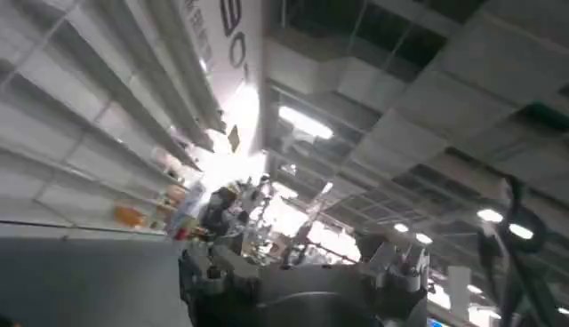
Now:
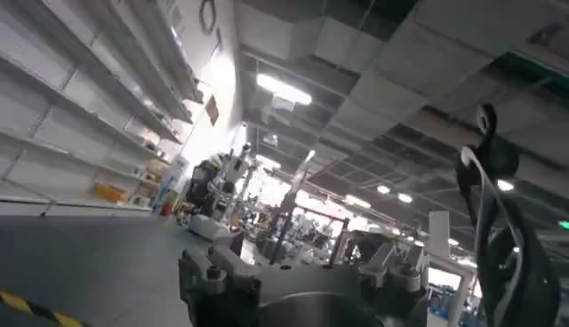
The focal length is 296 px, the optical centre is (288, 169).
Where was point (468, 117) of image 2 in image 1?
[491, 162]
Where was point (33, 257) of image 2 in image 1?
[49, 286]
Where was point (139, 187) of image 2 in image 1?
[157, 212]
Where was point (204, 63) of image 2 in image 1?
[229, 95]
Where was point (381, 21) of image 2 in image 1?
[405, 64]
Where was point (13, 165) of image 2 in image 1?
[44, 189]
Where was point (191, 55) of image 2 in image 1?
[218, 88]
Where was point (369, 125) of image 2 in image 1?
[389, 163]
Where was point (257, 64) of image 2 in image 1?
[280, 97]
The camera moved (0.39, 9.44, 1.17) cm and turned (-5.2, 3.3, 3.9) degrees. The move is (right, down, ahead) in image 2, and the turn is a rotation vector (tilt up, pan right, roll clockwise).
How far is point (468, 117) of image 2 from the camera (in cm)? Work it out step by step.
Match in image 1: (491, 162)
Lens distortion: small
Corrected for the turn = (491, 162) rotated by (5.2, -3.3, -3.9) degrees = (467, 123)
Disparity in y = 123 − 117 = 6 px, too small to triangulate
Depth by eye ≈ 495.5 cm
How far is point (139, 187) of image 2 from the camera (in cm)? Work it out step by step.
Match in image 1: (157, 212)
Lens distortion: small
Corrected for the turn = (157, 212) rotated by (5.2, -3.3, -3.9) degrees = (140, 195)
Disparity in y = 195 − 187 = 8 px, too small to triangulate
Depth by eye ≈ 362.0 cm
